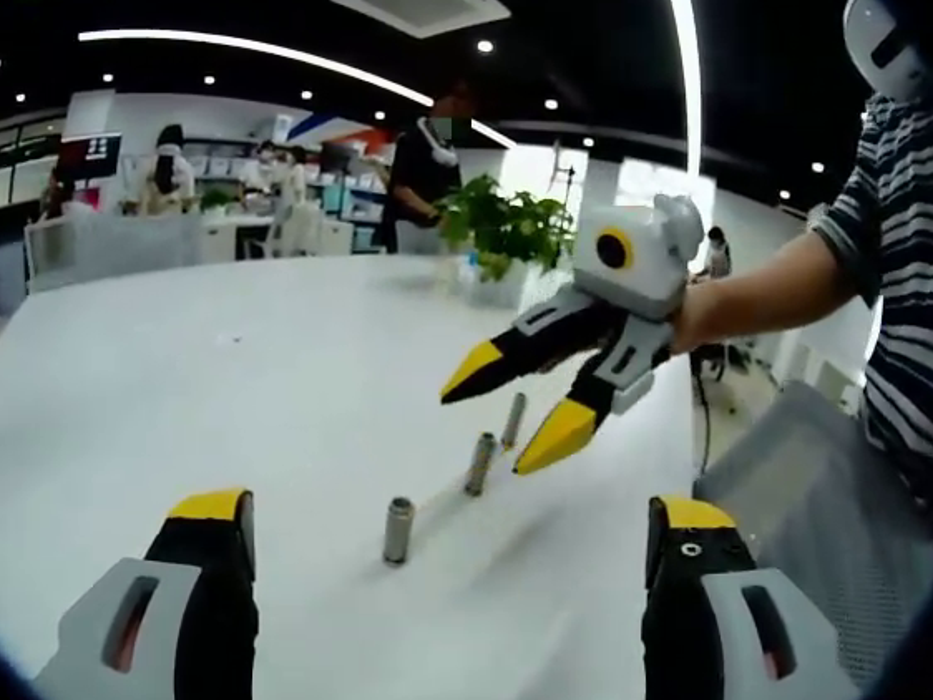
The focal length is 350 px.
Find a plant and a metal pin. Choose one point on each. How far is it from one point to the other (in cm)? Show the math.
Plant: pixel (525, 229), depth: about 81.6 cm
Metal pin: pixel (400, 511), depth: about 17.7 cm
Difference in the image plane: about 40.1 cm
Depth difference = 81.6 - 17.7 = 63.9 cm
Total distance = sqrt(difference in the image plane^2 + depth difference^2) = sqrt(40.1^2 + 63.9^2) = 75.4 cm
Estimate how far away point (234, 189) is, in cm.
308.8
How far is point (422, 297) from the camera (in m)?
0.834
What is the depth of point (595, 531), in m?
0.236
